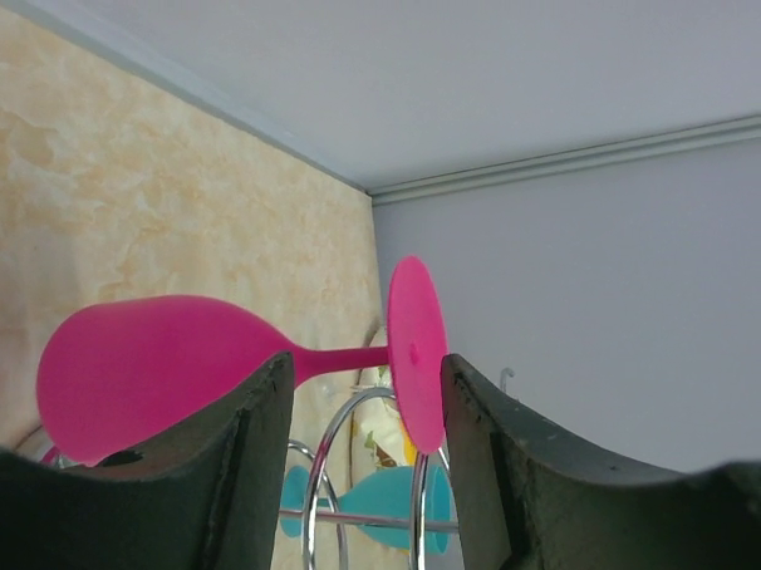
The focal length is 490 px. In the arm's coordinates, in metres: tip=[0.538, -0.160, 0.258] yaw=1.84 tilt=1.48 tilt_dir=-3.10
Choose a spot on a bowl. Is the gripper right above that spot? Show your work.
Bowl: pixel (146, 371)
Where the gripper would land: (88, 405)
Error right in the image: about 0.003 m
Error up in the image: about 0.013 m
Image right, in the arm's axes = (cos(yaw), sin(yaw)) = (cos(1.84), sin(1.84)) = (-0.266, 0.964)
Image up, in the arm's axes = (-sin(yaw), cos(yaw)) = (-0.964, -0.266)
Move = error right * image right + error up * image up = 0.003 * (-0.266, 0.964) + 0.013 * (-0.964, -0.266) = (-0.013, -0.001) m
Target = tip + move = (0.538, -0.160) + (-0.013, -0.001) = (0.525, -0.161) m
Distance to move = sqrt((-0.013)^2 + (-0.001)^2) = 0.013 m
Lined up (within 0.02 m)? 0.013 < 0.02, so yes
